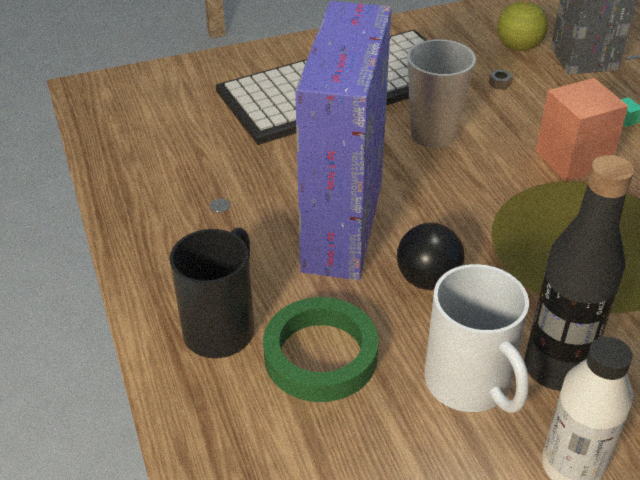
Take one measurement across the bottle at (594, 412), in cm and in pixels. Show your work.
Real span ≈ 4.9 cm
Edges: (558, 401), (624, 421)
Span in pixels = √((624 - 558)² + (421 - 401)²) = 69 px
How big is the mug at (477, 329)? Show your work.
Real span ≈ 12.9 cm
Edges: (475, 411), (479, 264)
Span in pixels = √((479 - 475)² + (411 - 264)²) = 147 px
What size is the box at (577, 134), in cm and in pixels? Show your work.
Real span ≈ 12.0 cm
Edges: (565, 180), (593, 78)
Span in pixels = √((593 - 565)² + (180 - 78)²) = 106 px
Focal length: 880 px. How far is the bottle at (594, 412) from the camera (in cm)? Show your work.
Depth = focal length · real span / span in pixels = 880 · 4.9 / 69 = 62.5 cm
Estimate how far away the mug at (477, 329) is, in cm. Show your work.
Depth = focal length · real span / span in pixels = 880 · 12.9 / 147 = 77.2 cm
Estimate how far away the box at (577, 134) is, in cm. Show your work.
Depth = focal length · real span / span in pixels = 880 · 12.0 / 106 = 99.6 cm
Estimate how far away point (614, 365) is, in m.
0.625
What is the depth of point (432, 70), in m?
1.045
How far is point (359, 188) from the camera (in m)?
0.807
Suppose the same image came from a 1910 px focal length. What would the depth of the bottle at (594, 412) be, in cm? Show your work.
Depth = focal length · real span / span in pixels = 1910 · 4.9 / 69 = 135.6 cm
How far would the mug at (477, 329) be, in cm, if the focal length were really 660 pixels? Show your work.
Depth = focal length · real span / span in pixels = 660 · 12.9 / 147 = 57.9 cm
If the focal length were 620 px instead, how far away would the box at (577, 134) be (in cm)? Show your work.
Depth = focal length · real span / span in pixels = 620 · 12.0 / 106 = 70.2 cm
